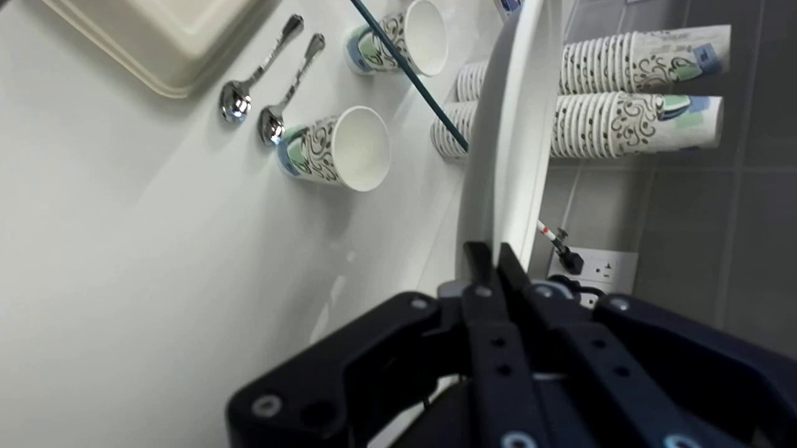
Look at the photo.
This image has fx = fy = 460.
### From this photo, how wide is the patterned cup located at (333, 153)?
~7.2 centimeters

